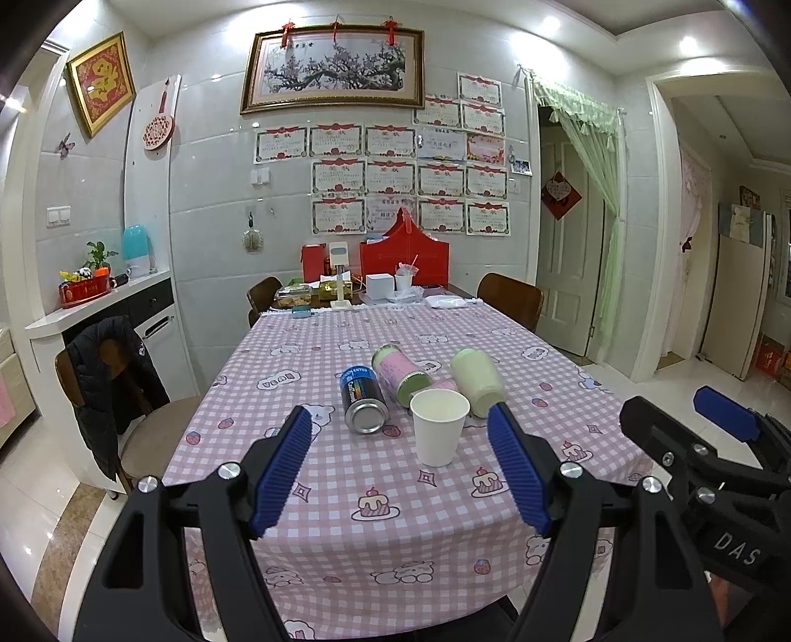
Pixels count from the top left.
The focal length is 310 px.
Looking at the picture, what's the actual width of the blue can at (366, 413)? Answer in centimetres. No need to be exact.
Approximately 6 centimetres.

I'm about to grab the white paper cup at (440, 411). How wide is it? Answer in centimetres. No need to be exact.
Approximately 6 centimetres.

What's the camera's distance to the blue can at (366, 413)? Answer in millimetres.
Approximately 423 millimetres.

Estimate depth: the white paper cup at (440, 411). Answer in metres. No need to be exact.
Approximately 0.37 metres.

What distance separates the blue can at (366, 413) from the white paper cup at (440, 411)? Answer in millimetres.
Approximately 113 millimetres.

